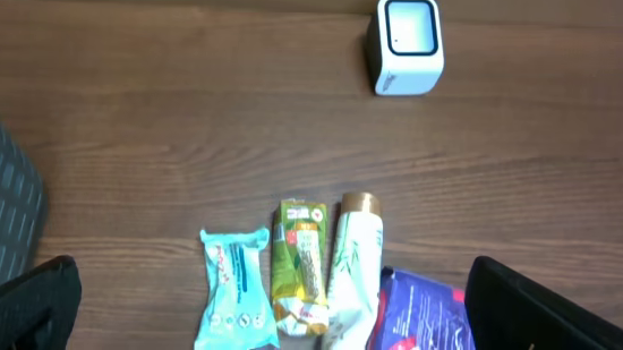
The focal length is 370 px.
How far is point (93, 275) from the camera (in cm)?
40.1
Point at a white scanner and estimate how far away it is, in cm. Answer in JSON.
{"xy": [408, 43], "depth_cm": 49.8}
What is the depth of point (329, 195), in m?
0.46
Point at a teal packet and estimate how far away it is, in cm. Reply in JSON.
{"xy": [237, 304], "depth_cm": 37.4}
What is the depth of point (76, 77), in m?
0.51
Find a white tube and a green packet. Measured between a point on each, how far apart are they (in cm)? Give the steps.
White tube: pixel (352, 265), depth ≈ 38.7 cm
Green packet: pixel (298, 265), depth ≈ 38.2 cm
Difference in the image plane ≈ 5.8 cm
Depth difference = 38.7 - 38.2 = 0.5 cm
Straight-line distance = √(difference in the image plane² + depth difference²) = √(5.8² + 0.5²) = 5.8 cm
